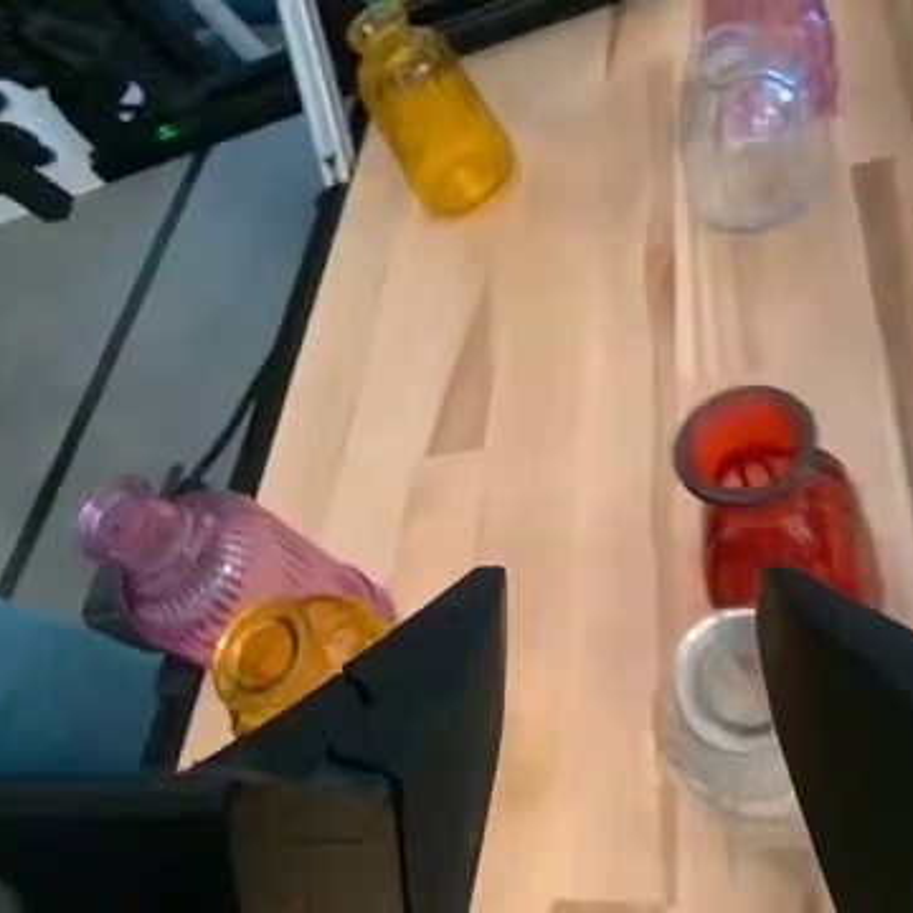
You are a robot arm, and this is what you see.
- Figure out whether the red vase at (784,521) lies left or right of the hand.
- right
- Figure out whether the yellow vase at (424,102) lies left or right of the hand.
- left
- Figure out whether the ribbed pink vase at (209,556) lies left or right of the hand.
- left
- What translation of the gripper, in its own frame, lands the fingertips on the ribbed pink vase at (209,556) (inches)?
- 5.3 in to the left, 3.0 in down, 6.3 in forward
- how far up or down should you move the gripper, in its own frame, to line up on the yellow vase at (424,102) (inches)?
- 3.2 in up
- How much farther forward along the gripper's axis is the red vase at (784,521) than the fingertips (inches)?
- ~4.1 in
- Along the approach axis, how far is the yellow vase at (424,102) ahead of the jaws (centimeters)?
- ~39.4 cm
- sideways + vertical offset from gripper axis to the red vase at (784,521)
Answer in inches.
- 1.9 in to the right, 1.5 in down
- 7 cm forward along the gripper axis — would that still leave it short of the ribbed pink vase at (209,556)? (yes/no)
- yes
